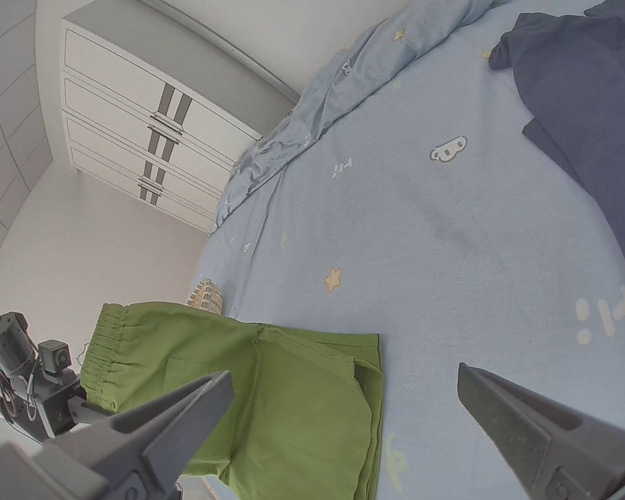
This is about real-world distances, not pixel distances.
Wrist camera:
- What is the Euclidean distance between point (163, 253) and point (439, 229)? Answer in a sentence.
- The estimated distance from point (439, 229) to point (163, 253) is 2.81 m.
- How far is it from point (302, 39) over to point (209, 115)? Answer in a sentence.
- From point (302, 39) to point (209, 115) it is 0.73 m.
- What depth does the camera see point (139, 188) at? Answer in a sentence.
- Judging by eye, point (139, 188) is 2.05 m from the camera.
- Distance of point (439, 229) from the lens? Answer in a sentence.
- From the viewpoint of this photo, point (439, 229) is 0.24 m away.
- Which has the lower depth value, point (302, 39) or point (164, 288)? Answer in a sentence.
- Between point (302, 39) and point (164, 288), the one closer to the camera is point (302, 39).
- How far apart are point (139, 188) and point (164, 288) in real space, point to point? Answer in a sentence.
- The direct distance between point (139, 188) and point (164, 288) works out to 1.05 m.
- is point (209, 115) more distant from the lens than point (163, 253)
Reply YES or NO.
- NO
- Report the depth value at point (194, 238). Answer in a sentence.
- From where the picture was taken, point (194, 238) is about 2.59 m away.
